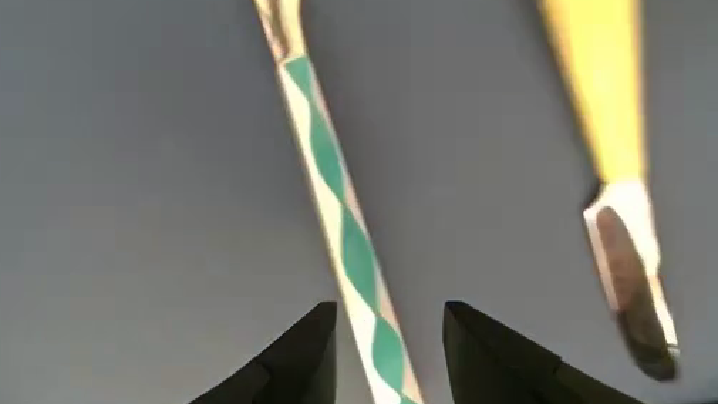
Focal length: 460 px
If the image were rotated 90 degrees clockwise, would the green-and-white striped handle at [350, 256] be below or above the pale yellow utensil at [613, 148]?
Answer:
above
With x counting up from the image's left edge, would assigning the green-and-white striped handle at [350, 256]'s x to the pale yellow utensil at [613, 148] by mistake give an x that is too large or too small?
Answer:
too small
